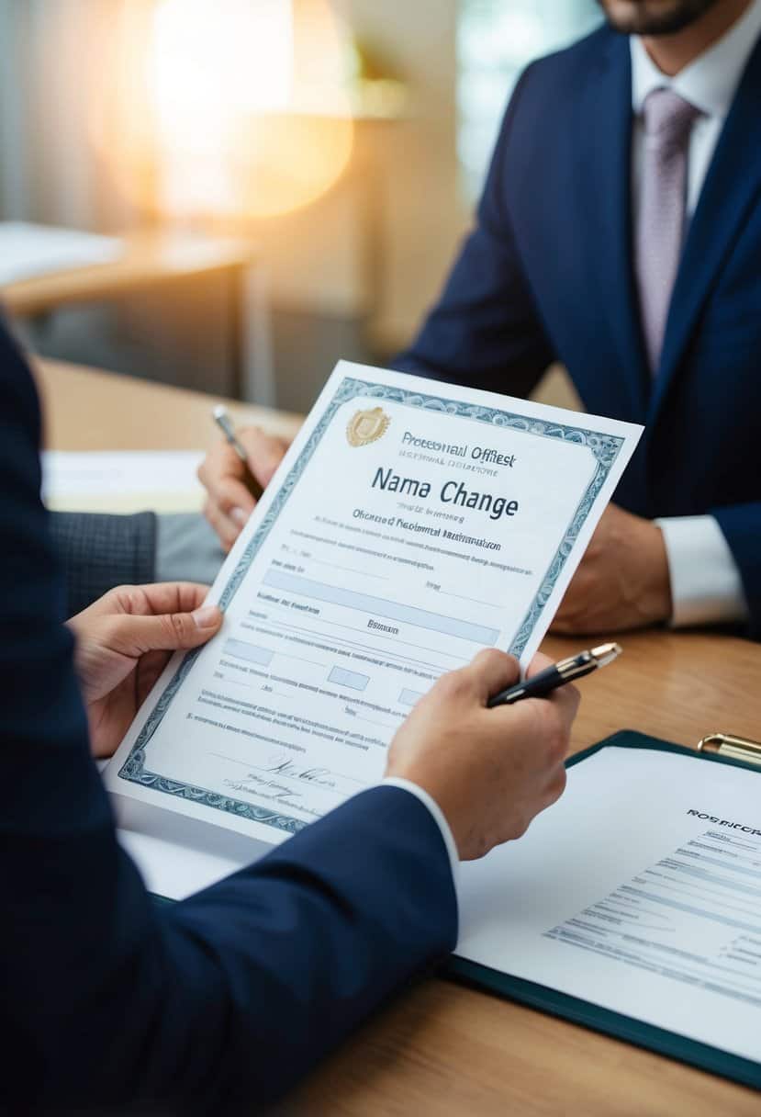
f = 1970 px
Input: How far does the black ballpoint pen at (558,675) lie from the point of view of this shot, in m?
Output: 1.17 m from the camera.
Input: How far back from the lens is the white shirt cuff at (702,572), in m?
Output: About 1.60 m from the camera.
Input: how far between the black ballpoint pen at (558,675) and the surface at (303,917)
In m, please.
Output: That's roughly 0.22 m.
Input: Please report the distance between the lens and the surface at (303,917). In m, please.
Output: Roughly 1.07 m from the viewpoint.
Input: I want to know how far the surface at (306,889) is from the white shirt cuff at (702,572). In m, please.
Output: 0.62 m
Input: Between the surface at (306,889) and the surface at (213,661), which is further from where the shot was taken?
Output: It's the surface at (213,661).
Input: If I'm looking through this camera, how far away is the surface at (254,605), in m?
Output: Maybe 1.29 m.
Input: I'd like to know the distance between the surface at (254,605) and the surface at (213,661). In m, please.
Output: About 0.05 m.
